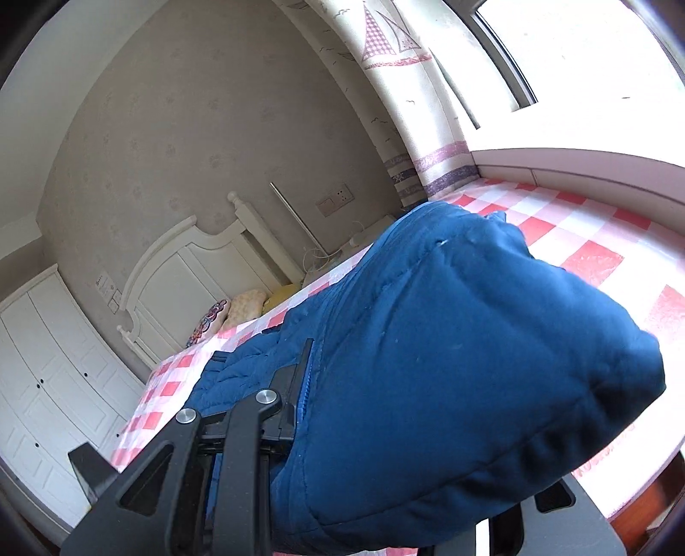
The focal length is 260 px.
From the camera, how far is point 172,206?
1.209 metres

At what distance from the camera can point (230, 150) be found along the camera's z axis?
43.71 inches

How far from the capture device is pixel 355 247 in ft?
3.699

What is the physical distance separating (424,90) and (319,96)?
812 millimetres

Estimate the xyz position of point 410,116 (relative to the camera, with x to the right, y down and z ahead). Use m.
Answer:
(0.133, -0.334, 0.445)

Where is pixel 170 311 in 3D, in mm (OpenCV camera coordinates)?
(-1121, 184, 1429)

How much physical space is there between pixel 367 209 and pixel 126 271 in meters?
1.646

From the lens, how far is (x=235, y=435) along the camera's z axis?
62 millimetres

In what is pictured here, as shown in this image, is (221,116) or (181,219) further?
(181,219)

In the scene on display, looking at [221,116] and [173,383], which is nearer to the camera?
[173,383]

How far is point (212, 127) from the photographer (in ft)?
3.449

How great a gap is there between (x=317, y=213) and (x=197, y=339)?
83.2cm

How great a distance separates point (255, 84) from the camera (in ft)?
3.167

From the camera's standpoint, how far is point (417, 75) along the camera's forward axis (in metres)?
0.397

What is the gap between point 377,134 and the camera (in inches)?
32.52

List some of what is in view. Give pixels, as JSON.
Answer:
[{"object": "jacket", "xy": [450, 364]}]

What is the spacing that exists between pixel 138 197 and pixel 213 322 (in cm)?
94.7

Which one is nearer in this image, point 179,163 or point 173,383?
point 173,383
